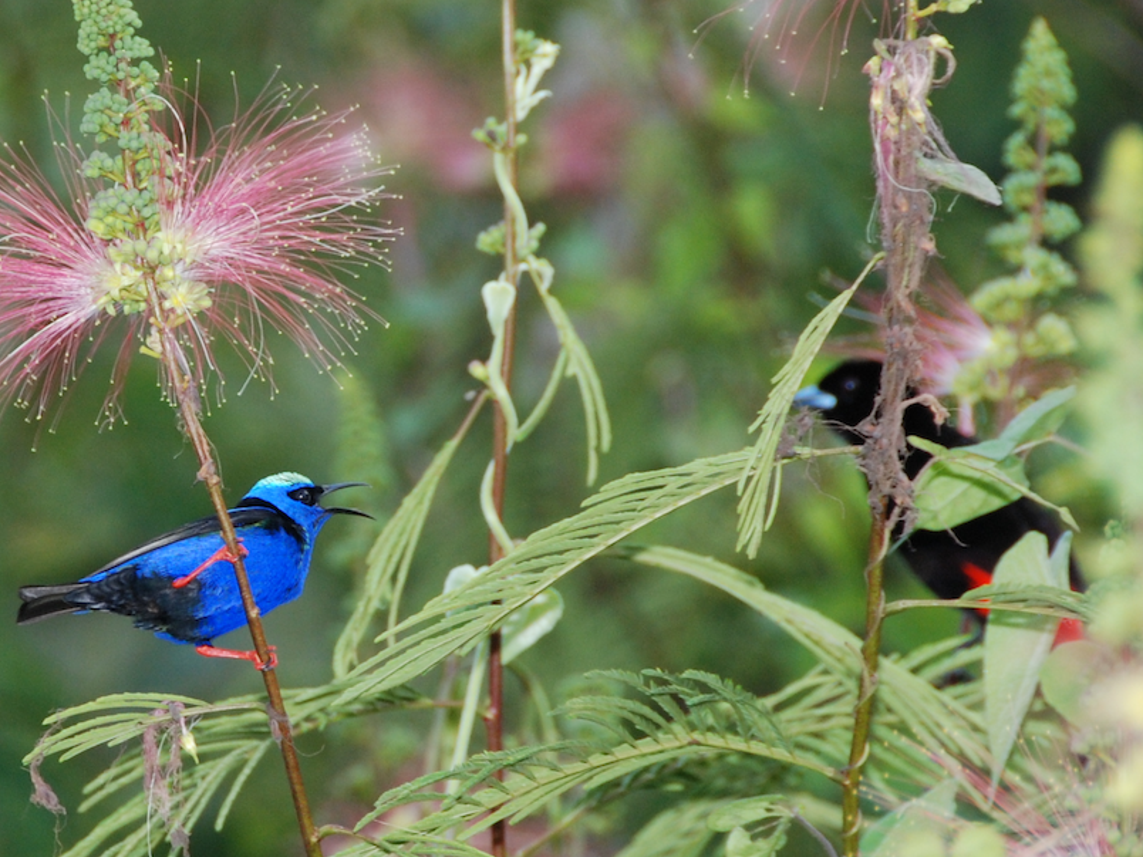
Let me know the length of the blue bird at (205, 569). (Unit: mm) 115
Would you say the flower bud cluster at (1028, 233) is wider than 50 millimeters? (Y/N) N.
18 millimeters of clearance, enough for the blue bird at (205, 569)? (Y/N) N.
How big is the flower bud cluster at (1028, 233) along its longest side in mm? 139
